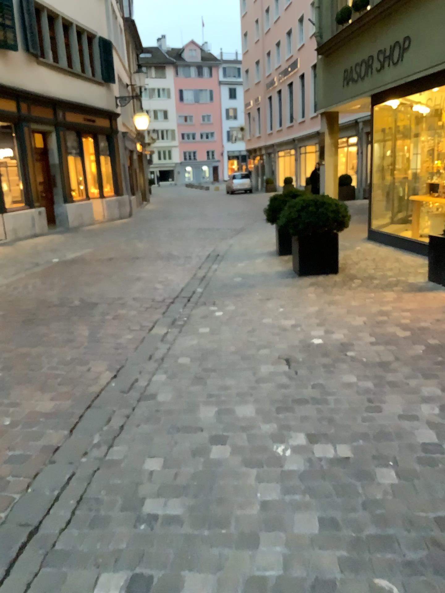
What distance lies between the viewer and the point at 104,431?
2607mm

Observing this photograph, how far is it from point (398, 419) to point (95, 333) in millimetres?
2610

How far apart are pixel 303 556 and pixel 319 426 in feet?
2.93

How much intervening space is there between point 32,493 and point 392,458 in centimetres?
157

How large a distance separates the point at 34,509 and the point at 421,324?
10.1 ft

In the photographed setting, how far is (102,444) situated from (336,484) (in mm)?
1153

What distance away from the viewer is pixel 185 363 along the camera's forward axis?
11.5 feet

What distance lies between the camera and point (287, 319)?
433 cm

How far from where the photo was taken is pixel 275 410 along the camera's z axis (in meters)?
2.73

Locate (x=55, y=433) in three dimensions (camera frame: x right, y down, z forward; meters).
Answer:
(-0.87, 0.75, 2.60)

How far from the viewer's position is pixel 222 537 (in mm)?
1789

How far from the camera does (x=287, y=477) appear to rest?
2.12 metres

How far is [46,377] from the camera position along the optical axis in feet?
10.9

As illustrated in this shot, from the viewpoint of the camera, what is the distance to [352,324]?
4074 millimetres

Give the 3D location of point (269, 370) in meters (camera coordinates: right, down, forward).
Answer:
(0.31, 0.53, 3.28)

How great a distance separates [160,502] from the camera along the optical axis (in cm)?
200

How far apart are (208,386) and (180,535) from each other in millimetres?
1311

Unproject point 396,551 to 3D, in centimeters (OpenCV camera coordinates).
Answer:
(59, 88, 167)
